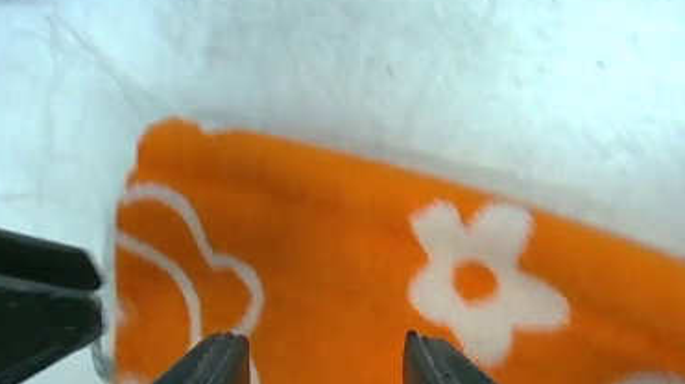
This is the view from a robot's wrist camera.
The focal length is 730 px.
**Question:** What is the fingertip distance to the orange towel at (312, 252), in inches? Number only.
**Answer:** 4.2

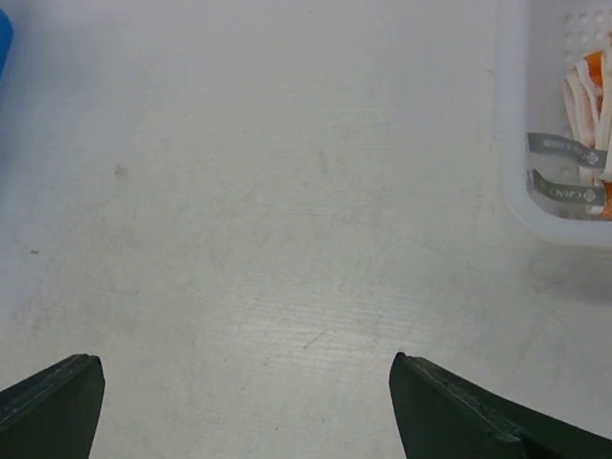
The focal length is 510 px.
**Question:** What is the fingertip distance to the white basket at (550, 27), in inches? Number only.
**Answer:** 15.9

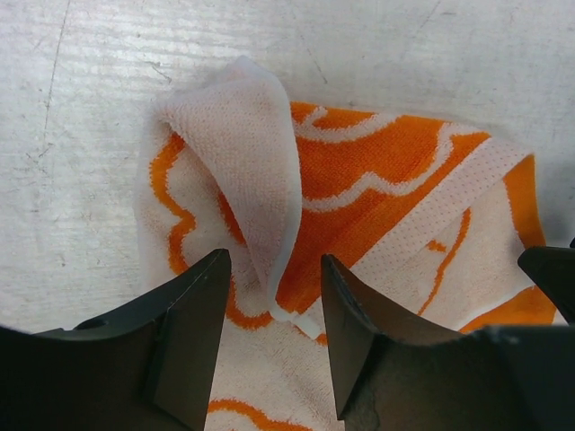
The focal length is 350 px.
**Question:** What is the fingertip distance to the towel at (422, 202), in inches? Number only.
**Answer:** 3.1

